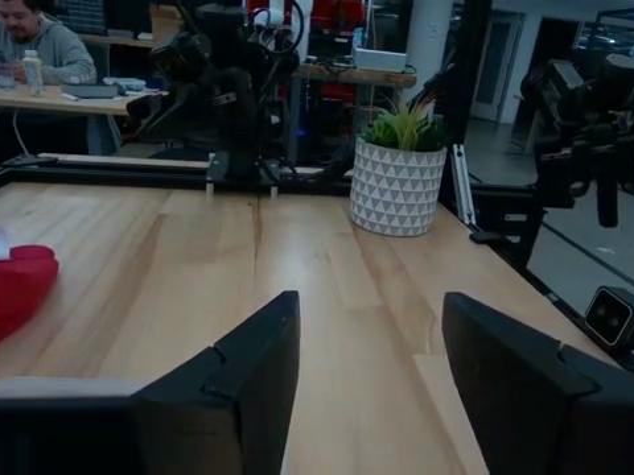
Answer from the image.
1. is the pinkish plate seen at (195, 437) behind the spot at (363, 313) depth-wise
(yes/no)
not visible
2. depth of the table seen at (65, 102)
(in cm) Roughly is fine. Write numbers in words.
one hundred ninety-four centimetres
